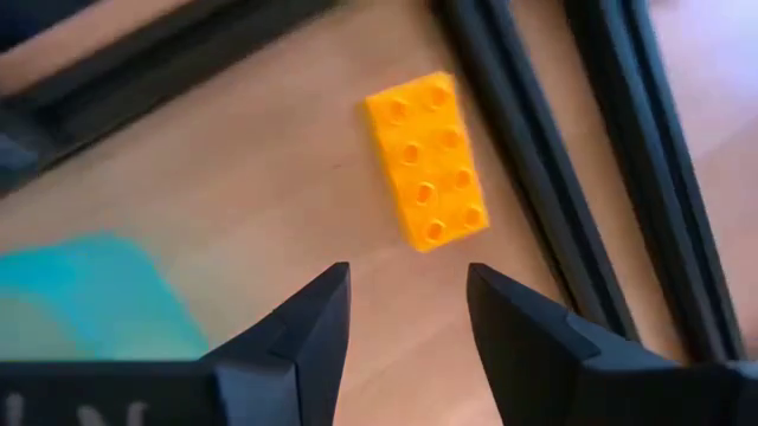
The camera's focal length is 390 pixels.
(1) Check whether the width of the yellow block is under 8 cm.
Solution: yes
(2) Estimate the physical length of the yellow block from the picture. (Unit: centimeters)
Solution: 6.3
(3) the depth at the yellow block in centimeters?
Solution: 14.4
